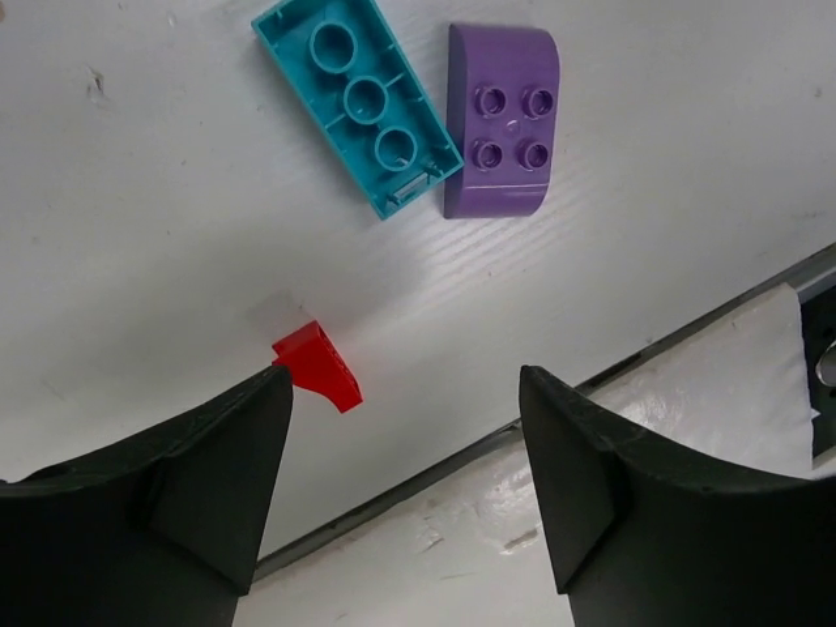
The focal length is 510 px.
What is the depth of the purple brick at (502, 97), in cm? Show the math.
True size: about 6.0 cm
Edge pixels: (499, 217), (505, 27)
Apparent size = sqrt((505 - 499)^2 + (217 - 27)^2) = 190 px
Distance = focal length * true size / apparent size = 510 * 6.0 / 190 = 16.1 cm
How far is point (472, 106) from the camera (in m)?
0.157
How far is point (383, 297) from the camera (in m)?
0.194
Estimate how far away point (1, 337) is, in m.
0.164
